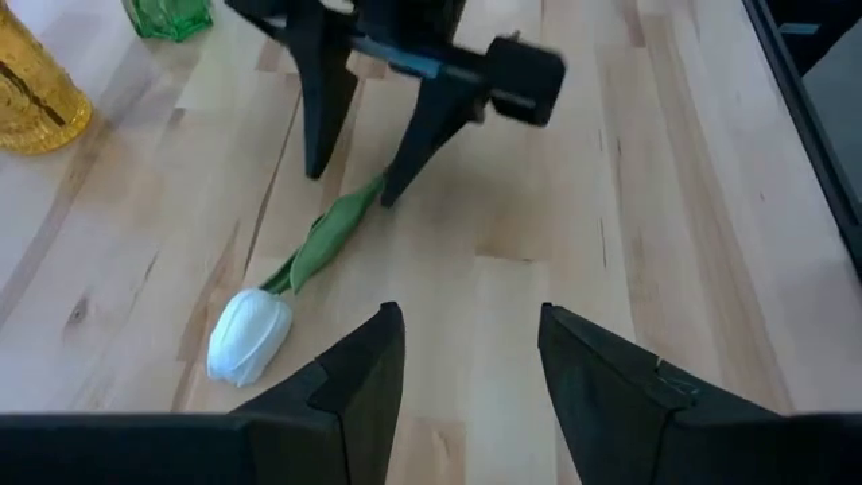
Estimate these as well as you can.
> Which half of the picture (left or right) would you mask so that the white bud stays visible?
Right.
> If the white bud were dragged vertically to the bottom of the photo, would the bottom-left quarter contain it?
Yes.
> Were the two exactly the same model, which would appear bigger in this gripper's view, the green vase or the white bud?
The white bud.
